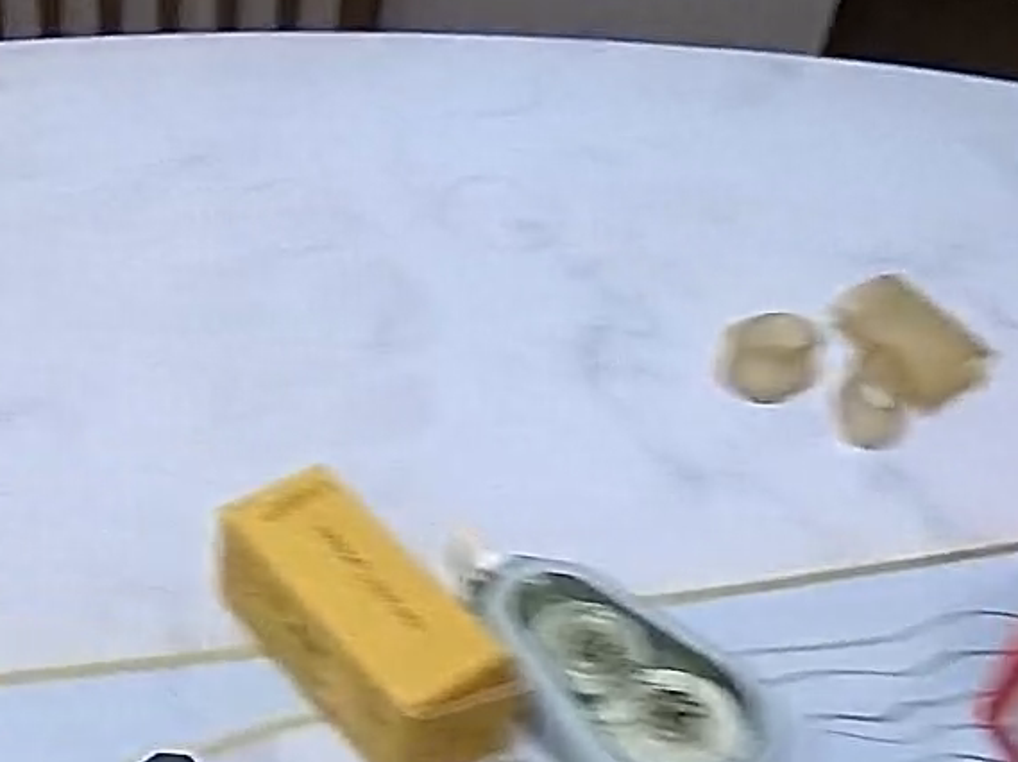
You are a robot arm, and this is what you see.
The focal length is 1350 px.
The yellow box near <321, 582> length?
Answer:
Roughly 8.2 cm.
